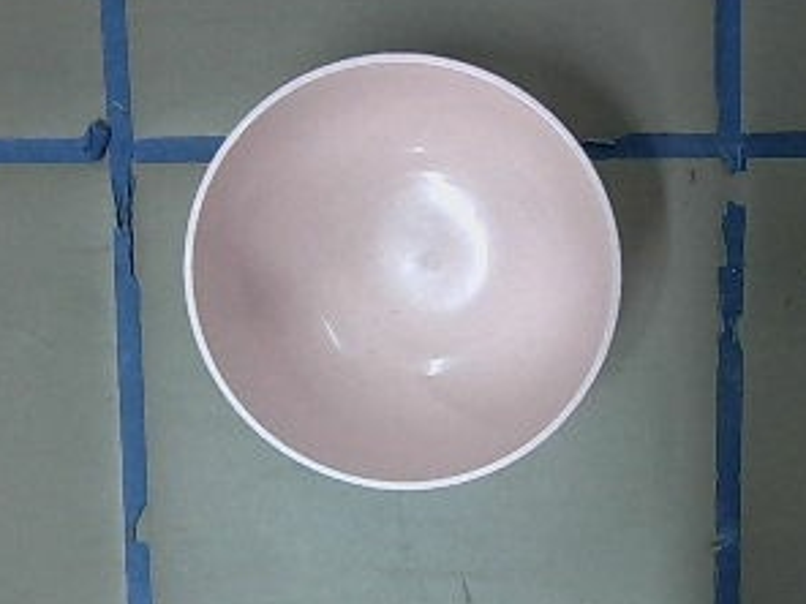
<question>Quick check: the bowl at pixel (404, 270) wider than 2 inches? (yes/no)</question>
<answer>yes</answer>
